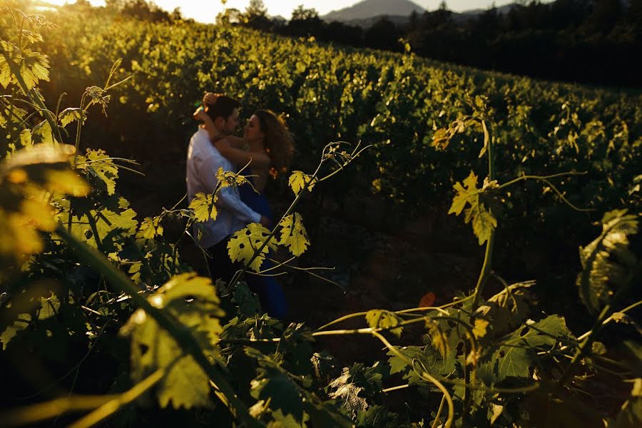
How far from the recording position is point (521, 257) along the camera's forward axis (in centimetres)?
648

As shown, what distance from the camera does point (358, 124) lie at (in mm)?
7379

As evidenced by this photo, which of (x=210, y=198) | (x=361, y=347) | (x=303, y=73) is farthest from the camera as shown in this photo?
(x=303, y=73)

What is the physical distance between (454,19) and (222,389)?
85.4 metres

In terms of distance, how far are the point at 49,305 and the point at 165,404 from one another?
2.42 ft

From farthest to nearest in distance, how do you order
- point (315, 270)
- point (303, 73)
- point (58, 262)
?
point (303, 73) → point (315, 270) → point (58, 262)

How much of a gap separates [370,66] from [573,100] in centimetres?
1246

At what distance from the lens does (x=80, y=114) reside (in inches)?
44.4

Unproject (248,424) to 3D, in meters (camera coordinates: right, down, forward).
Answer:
(-0.09, 0.28, 0.57)

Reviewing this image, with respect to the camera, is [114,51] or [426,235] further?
[114,51]

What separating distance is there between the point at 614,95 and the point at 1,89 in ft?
130

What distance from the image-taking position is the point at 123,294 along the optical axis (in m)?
1.14

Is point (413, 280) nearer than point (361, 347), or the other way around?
point (361, 347)

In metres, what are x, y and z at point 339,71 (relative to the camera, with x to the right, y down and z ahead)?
(0.59, -4.43, 13.62)

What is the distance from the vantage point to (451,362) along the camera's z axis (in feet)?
3.68

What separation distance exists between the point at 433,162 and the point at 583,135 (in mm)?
2708

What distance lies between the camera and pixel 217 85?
8172mm

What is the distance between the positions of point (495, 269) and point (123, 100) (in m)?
7.08

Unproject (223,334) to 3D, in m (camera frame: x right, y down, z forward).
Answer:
(-0.23, 0.28, 1.02)

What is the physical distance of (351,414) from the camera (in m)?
1.20

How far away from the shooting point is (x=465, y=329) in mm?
899

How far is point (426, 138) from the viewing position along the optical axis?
6.21m

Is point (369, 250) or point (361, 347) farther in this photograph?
point (369, 250)
